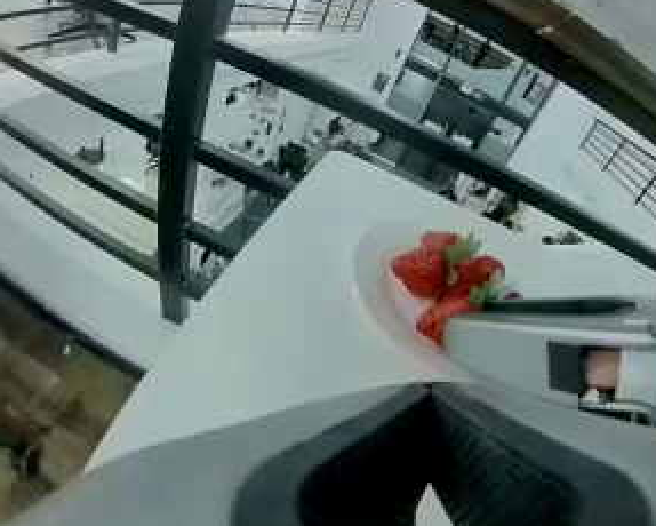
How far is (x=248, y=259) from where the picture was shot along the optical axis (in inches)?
8.37

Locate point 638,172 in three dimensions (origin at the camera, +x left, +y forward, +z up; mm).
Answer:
(-5471, 4386, 1543)

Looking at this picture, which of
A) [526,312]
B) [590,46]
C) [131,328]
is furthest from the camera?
[131,328]

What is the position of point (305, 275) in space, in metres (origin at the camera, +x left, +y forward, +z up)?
(0.014, 0.216, -0.008)

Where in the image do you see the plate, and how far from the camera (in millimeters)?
(382,291), 212 millimeters

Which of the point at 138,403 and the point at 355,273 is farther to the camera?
the point at 355,273

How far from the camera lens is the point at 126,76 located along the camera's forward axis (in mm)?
1994

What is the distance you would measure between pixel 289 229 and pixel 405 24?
7413mm

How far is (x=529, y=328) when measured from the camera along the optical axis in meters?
0.12

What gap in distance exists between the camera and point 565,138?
5993mm

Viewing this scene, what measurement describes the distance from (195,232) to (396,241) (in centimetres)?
55.7

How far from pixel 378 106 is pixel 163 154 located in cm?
38.3

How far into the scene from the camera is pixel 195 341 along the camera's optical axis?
0.550ft

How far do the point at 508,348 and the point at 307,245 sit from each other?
0.476 feet

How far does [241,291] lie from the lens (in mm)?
196

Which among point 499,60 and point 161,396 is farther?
point 499,60

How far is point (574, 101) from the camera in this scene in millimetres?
5453

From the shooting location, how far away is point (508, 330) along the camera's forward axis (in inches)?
5.19
